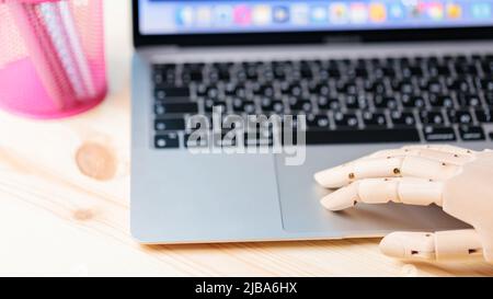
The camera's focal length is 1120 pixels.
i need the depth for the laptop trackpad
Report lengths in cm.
about 83.9 centimetres
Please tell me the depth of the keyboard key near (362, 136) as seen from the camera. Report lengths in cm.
about 90.7 centimetres
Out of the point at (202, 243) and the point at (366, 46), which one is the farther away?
the point at (366, 46)
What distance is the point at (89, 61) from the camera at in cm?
about 91.5 centimetres
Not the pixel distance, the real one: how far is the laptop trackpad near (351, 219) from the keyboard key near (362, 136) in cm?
about 9.4 centimetres
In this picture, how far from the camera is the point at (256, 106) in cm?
about 92.5 centimetres
